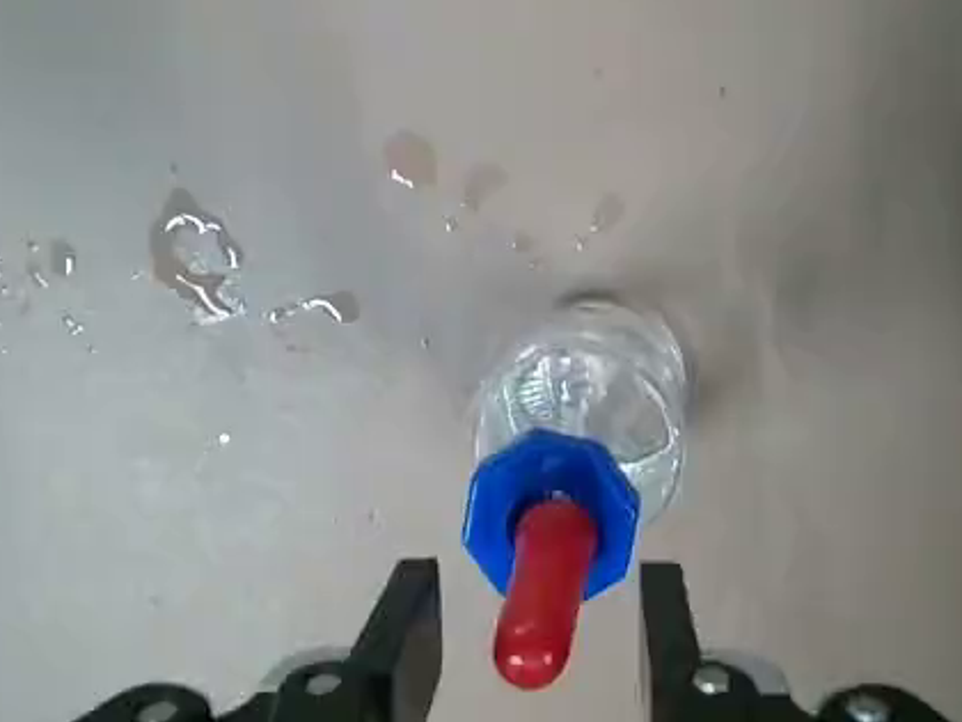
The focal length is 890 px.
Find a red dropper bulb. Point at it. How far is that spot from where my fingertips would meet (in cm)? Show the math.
Where the fingertips would meet: at (543, 603), depth ≈ 15.6 cm
Red dropper bulb: at (555, 539), depth ≈ 16.3 cm
Forward = object depth - fingertip depth = 16.3 - 15.6 = 0.7 cm
Right of the fingertips ≈ 0.2 cm
Down from the fingertips ≈ -0.9 cm
Straight-line distance = √(forward² + right² + down²) = √(0.7² + 0.2² + (-0.9)²) = 1.2 cm
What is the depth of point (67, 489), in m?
0.308
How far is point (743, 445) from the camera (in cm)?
27.9
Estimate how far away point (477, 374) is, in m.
0.284
